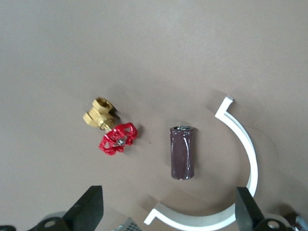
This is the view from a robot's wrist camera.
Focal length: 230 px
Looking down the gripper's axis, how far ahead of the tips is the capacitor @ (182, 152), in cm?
11.1 cm
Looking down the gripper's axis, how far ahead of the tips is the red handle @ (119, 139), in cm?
11.7 cm
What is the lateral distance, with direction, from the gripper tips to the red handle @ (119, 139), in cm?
6.9 cm left
